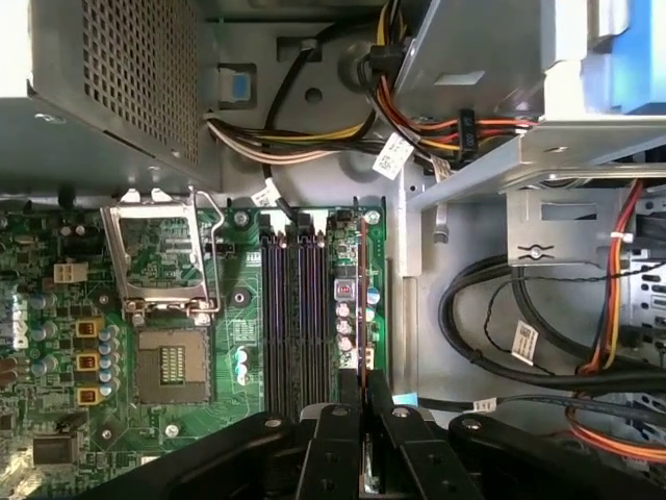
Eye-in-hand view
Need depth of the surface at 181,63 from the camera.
17.5 centimetres
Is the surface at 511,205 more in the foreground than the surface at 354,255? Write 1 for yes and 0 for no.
1
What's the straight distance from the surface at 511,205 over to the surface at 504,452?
12.1 centimetres
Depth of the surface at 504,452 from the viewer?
9.5 centimetres
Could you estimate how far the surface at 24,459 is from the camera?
22.5 centimetres
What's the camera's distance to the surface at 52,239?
22.3 centimetres
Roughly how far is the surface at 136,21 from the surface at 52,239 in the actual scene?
14.4 centimetres
